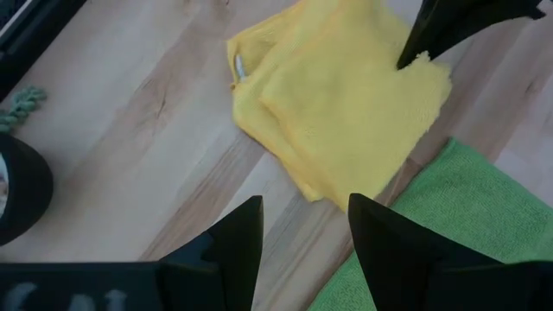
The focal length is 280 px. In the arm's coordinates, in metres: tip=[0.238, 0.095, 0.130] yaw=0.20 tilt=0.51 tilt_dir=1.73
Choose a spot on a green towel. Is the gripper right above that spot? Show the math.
Green towel: at (461, 199)
Going straight down, the gripper lands at: (288, 205)
Offset right in the picture ≈ 0.153 m
Offset up in the picture ≈ 0.006 m
Picture right, in the arm's axes = (cos(yaw), sin(yaw)) = (cos(0.20), sin(0.20)) = (0.980, 0.199)
Picture up, in the arm's axes = (-sin(yaw), cos(yaw)) = (-0.199, 0.980)
Move = offset right × picture right + offset up × picture up = 0.153 × (0.980, 0.199) + 0.006 × (-0.199, 0.980) = (0.149, 0.036) m
Goal = tip + move = (0.238, 0.095) + (0.149, 0.036) = (0.387, 0.131) m
Length of the move = √(0.149² + 0.036²) = 0.153 m
Lined up (within 0.02 m)? 0.153 ≥ 0.02, so no
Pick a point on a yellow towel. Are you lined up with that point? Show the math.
Yellow towel: at (339, 111)
Going straight down, the gripper lands at: (288, 205)
Offset right in the picture ≈ 0.041 m
Offset up in the picture ≈ 0.076 m
Picture right, in the arm's axes = (cos(yaw), sin(yaw)) = (cos(0.20), sin(0.20)) = (0.980, 0.199)
Picture up, in the arm's axes = (-sin(yaw), cos(yaw)) = (-0.199, 0.980)
Move = offset right × picture right + offset up × picture up = 0.041 × (0.980, 0.199) + 0.076 × (-0.199, 0.980) = (0.025, 0.083) m
Goal = tip + move = (0.238, 0.095) + (0.025, 0.083) = (0.263, 0.178) m
Length of the move = √(0.025² + 0.083²) = 0.087 m
Lined up (within 0.02 m)? 0.087 ≥ 0.02, so no
